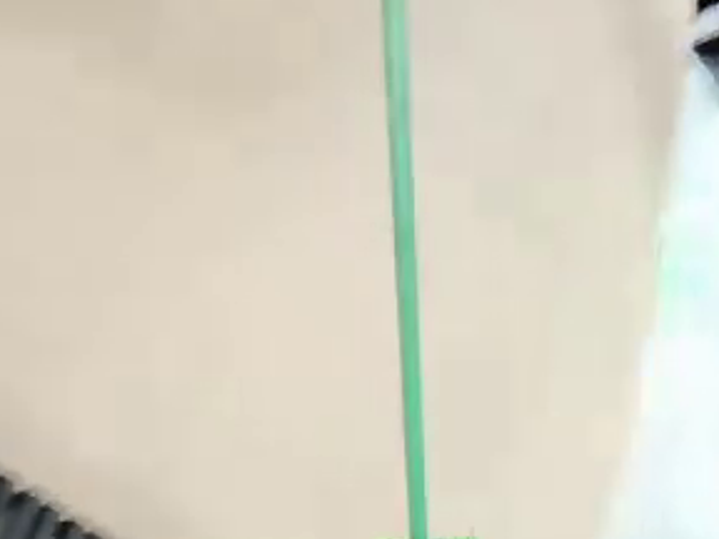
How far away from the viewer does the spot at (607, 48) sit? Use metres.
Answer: 0.558 metres.
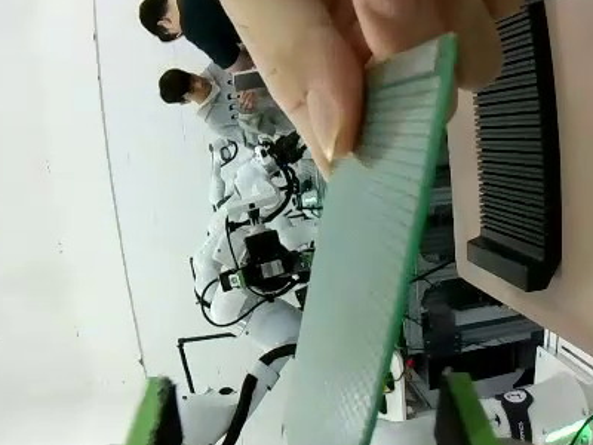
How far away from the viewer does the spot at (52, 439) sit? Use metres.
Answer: 4.316 metres.
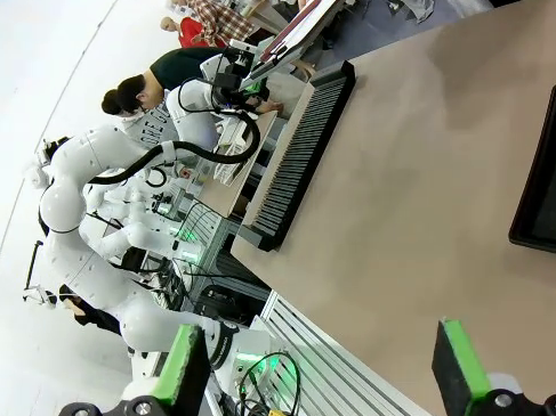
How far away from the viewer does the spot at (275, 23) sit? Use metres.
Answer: 4.318 metres.
